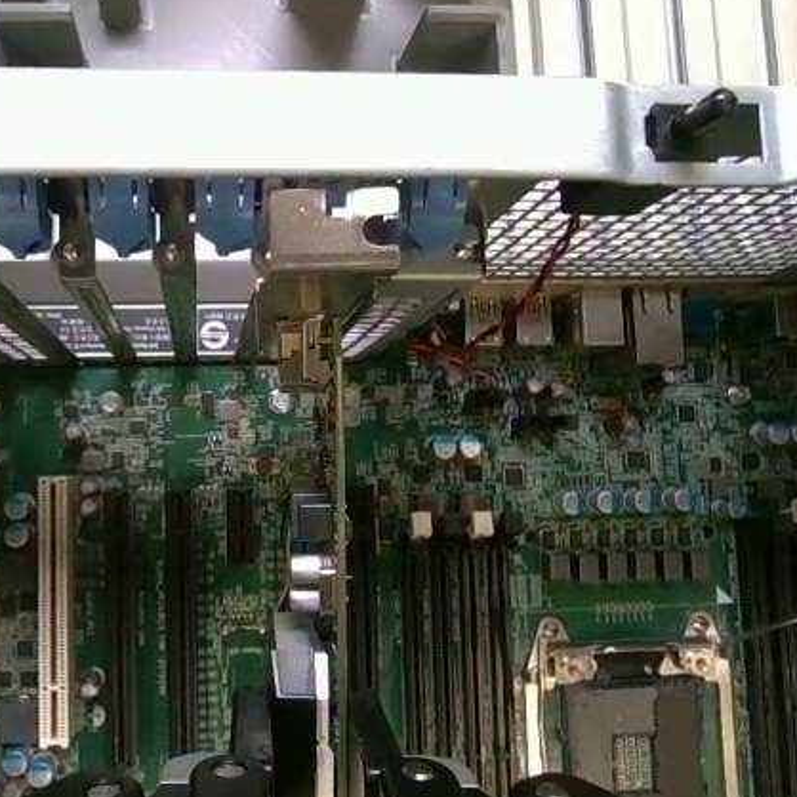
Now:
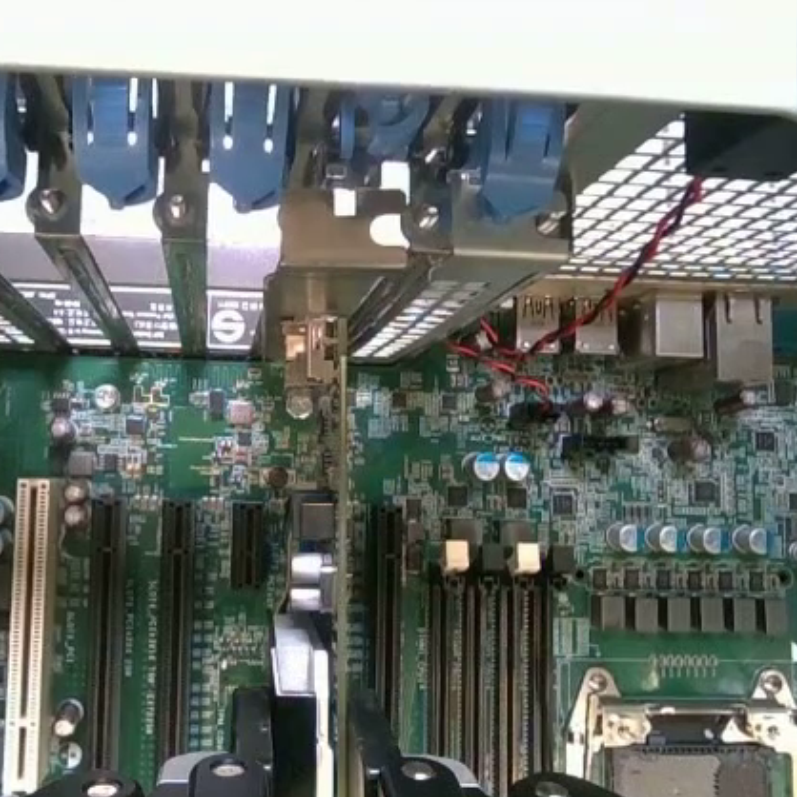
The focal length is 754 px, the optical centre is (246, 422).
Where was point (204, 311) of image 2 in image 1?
[194, 325]
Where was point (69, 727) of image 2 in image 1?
[93, 690]
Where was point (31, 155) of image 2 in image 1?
[55, 217]
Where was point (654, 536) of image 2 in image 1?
[594, 500]
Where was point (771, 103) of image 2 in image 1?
[598, 173]
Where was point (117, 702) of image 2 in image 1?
[133, 668]
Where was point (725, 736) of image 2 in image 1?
[661, 670]
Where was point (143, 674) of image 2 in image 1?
[155, 642]
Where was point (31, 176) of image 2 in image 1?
[55, 233]
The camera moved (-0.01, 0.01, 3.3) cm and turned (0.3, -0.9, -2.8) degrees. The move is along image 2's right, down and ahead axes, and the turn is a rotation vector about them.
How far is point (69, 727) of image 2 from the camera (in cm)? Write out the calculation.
Match in image 1: (93, 690)
Lens distortion: small
With the camera's turn undone = (93, 690) rotated by (-0.3, 0.9, 2.8) degrees = (92, 686)
Parallax in y = 686 - 727 = -41 px
Pixels from centre = 686 - 422 = 264 px
Depth = (focal length * move down - pixels from centre * move ahead) / parallax = (754 * 0.01 - 264 * 3.3) / (-41) = (7.54 - 871.2) / (-41) = -863.66 / (-41) = 21.1 cm
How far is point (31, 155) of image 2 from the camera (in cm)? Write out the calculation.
Match in image 1: (55, 217)
Lens distortion: small
With the camera's turn undone = (55, 217) rotated by (-0.3, 0.9, 2.8) degrees = (78, 213)
Parallax in y = 213 - 155 = 58 px
Pixels from centre = 213 - 422 = -209 px
Depth = (focal length * move down - pixels from centre * move ahead) / parallax = (754 * 0.01 - (-209) * 3.3) / 58 = (7.54 - (-689.7)) / 58 = 697.24 / 58 = 12.0 cm
